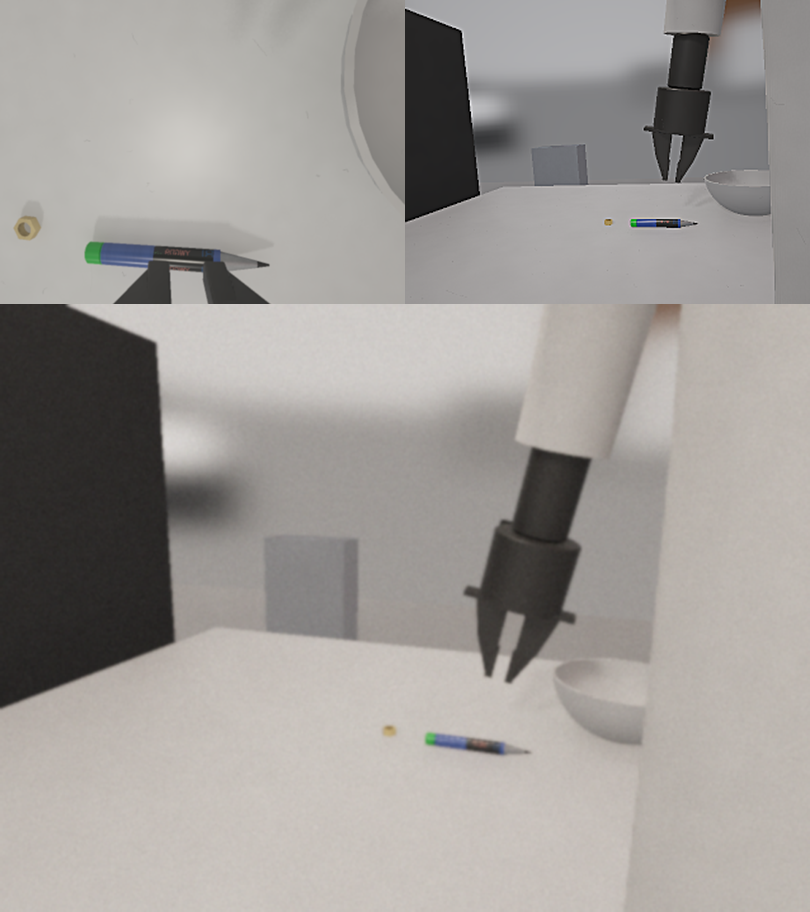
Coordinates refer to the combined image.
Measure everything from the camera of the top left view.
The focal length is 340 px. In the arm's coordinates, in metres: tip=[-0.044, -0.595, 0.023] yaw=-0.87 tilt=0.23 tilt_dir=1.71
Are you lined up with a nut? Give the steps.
Nut: pixel (23, 232)
Where the gripper would land: (200, 221)
Offset right in the picture: about -0.107 m
Offset up in the picture: about -0.014 m
Picture right, in the arm's axes = (cos(yaw), sin(yaw)) = (cos(-0.87), sin(-0.87)) = (0.645, -0.764)
Picture up, in the arm's axes = (-sin(yaw), cos(yaw)) = (0.764, 0.645)
Move = offset right * picture right + offset up * picture up = -0.107 * (0.645, -0.764) + (-0.014) * (0.764, 0.645) = (-0.080, 0.073) m
Target = tip + move = (-0.044, -0.595) + (-0.080, 0.073) = (-0.124, -0.522) m
Length of the move = sqrt((-0.080)^2 + 0.073^2) = 0.108 m
Lined up (within 0.02 m)? 0.108 >= 0.02, so no
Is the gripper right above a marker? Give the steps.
Marker: pixel (169, 253)
Where the gripper would land: (200, 221)
Offset right in the picture: about -0.015 m
Offset up in the picture: about -0.016 m
Picture right, in the arm's axes = (cos(yaw), sin(yaw)) = (cos(-0.87), sin(-0.87)) = (0.645, -0.764)
Picture up, in the arm's axes = (-sin(yaw), cos(yaw)) = (0.764, 0.645)
Move = offset right * picture right + offset up * picture up = -0.015 * (0.645, -0.764) + (-0.016) * (0.764, 0.645) = (-0.022, 0.001) m
Target = tip + move = (-0.044, -0.595) + (-0.022, 0.001) = (-0.066, -0.594) m
Length of the move = sqrt((-0.022)^2 + 0.001^2) = 0.022 m
Lined up (within 0.02 m)? 0.022 >= 0.02, so no
